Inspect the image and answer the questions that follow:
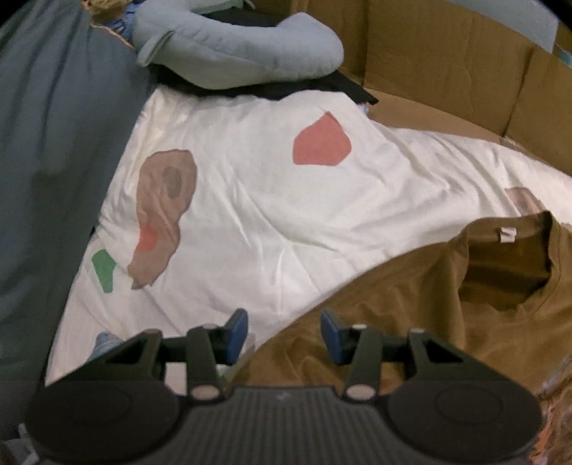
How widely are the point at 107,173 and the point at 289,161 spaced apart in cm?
19.8

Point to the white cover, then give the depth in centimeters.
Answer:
(268, 214), 23.8 centimeters

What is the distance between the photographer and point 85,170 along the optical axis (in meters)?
0.211

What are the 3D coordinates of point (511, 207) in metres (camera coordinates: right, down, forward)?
(0.276, -0.058, 0.239)

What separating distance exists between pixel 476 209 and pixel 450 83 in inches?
10.48

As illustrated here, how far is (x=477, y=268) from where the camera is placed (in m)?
0.205

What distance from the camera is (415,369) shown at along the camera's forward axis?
6.9 centimetres

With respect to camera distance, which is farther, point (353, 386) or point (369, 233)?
point (369, 233)

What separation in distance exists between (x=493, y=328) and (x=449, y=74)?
405 millimetres

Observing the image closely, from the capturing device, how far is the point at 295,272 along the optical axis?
0.222 meters

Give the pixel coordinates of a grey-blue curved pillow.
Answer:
[243, 47]

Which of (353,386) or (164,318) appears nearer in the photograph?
(353,386)

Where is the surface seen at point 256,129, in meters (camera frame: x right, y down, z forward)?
(-0.027, -0.125, 0.251)

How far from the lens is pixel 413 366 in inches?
2.88

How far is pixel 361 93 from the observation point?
1.123ft

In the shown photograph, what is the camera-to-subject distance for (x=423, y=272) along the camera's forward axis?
0.669ft

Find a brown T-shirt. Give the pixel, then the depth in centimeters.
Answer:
(410,304), 19.7 centimeters

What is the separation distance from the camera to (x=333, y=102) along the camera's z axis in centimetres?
26.6

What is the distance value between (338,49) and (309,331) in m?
0.352

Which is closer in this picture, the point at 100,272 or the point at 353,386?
the point at 353,386
